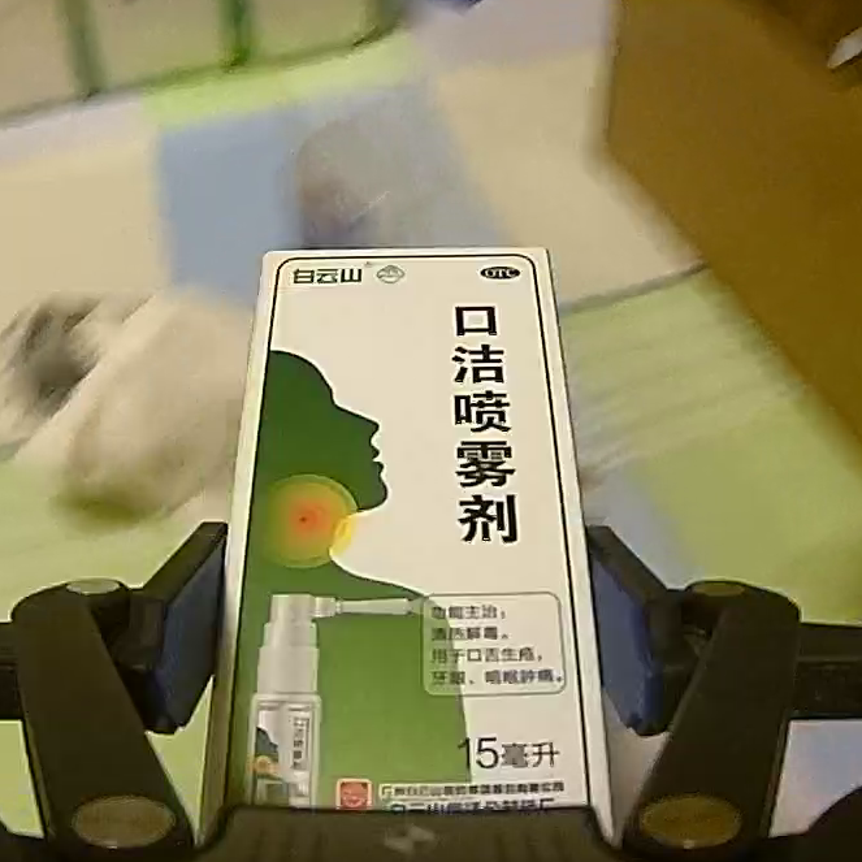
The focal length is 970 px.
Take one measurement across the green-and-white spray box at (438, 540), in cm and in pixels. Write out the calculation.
Physical size ~ 5.3 cm
Edge pixels: (230, 540), (583, 540)
Size in pixels = 583 - 230 = 353 px
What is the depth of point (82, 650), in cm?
8.7
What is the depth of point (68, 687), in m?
0.080
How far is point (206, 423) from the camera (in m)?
0.310
